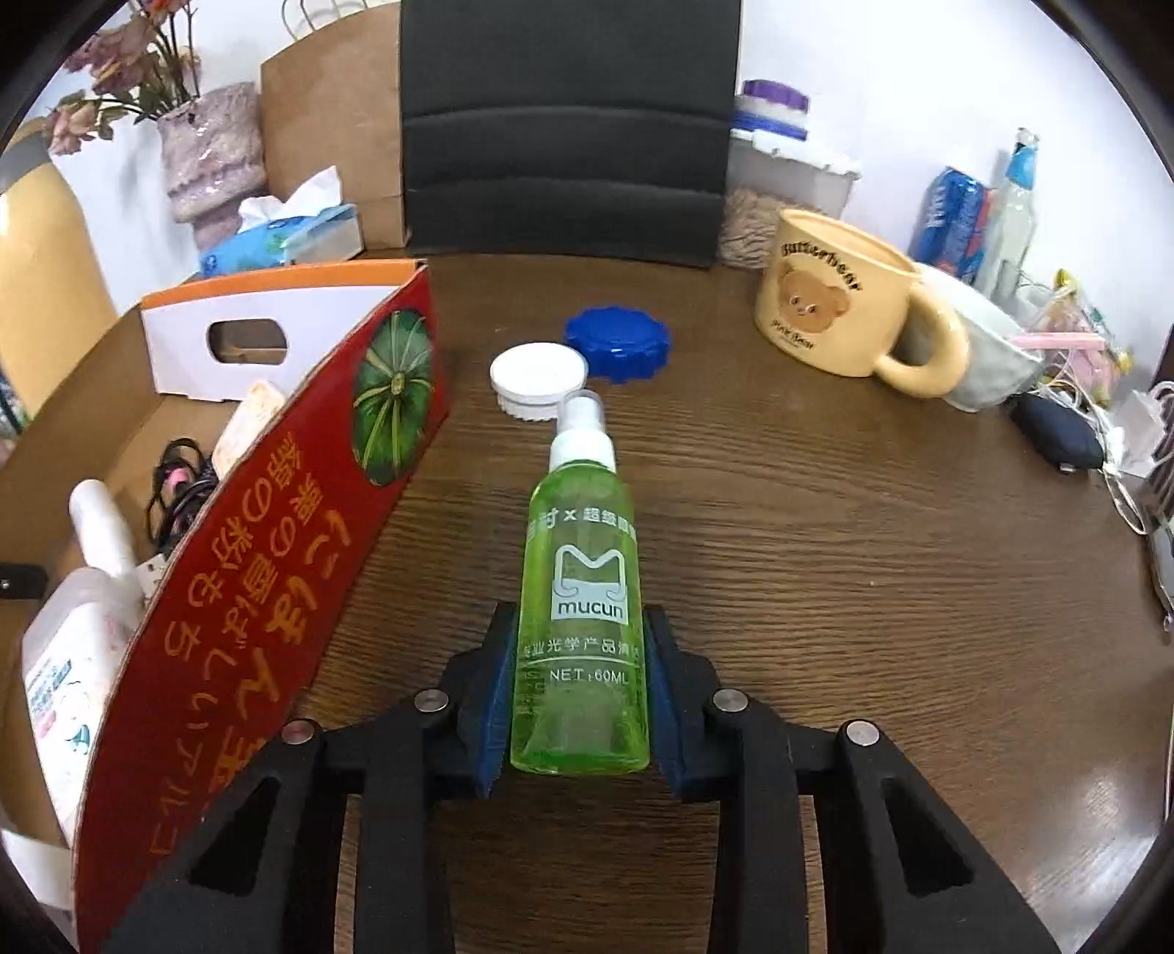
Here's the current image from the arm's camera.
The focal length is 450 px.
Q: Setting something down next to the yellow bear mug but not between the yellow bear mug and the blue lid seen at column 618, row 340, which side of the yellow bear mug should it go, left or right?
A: Right.
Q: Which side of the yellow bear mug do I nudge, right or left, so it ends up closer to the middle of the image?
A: Right.
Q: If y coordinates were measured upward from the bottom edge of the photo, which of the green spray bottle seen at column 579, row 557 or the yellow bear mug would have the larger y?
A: The yellow bear mug.
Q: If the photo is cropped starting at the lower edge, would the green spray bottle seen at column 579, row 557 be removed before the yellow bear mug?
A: Yes.
